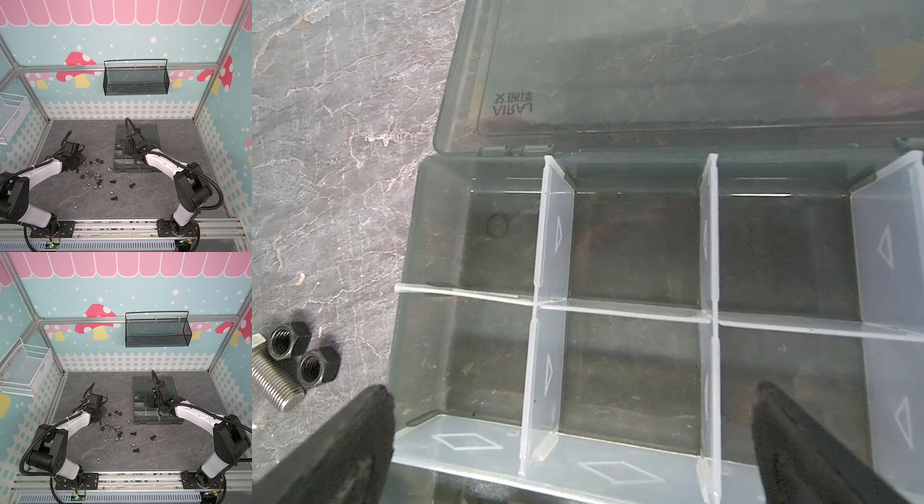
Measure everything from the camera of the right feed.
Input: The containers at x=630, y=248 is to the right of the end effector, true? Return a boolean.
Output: True
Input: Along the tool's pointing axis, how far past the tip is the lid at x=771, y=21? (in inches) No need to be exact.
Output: 7 in
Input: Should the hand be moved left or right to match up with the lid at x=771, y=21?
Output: Right
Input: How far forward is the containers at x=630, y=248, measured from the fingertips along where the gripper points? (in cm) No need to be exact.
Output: 12 cm
